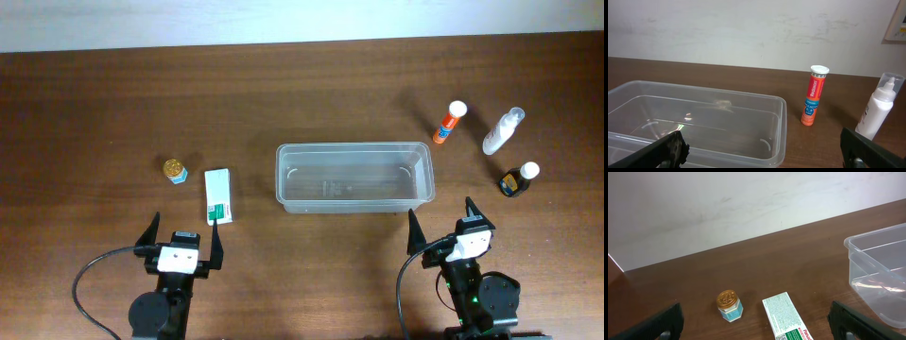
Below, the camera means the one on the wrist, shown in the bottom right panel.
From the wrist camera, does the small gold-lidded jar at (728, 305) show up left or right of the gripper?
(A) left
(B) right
A

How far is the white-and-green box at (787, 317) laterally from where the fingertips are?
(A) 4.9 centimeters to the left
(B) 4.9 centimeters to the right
B

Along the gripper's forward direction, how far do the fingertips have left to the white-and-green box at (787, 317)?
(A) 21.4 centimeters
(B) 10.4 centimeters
B

